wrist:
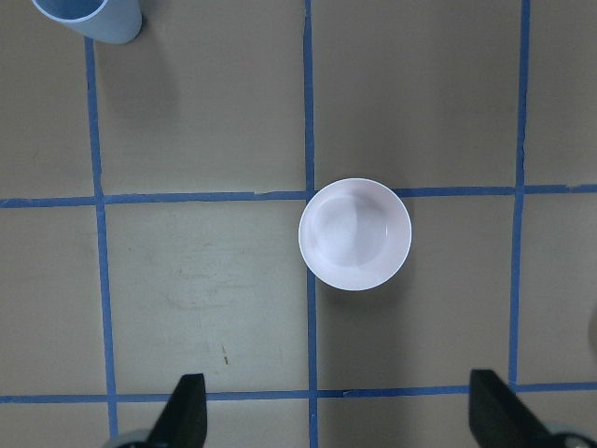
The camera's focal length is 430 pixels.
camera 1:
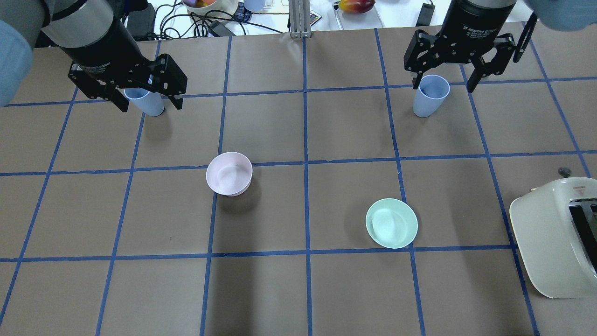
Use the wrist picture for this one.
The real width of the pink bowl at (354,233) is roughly 119 millimetres.
